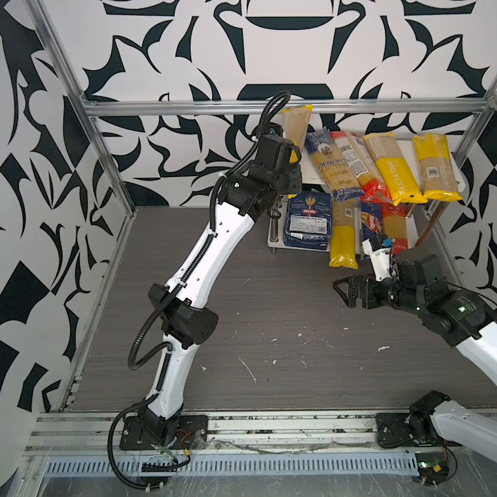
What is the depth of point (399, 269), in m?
0.56
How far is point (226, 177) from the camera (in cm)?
58.1
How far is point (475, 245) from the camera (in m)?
1.02
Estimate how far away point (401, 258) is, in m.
0.54
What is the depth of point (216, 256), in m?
0.52
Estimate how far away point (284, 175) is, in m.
0.66
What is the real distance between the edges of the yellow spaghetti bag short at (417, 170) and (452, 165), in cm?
8.5
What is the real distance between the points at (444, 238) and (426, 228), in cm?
32.1
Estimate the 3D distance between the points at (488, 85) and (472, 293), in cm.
74.6
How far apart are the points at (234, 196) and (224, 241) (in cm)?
8.1
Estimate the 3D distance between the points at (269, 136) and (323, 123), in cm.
52.4
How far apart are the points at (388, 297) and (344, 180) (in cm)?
30.4
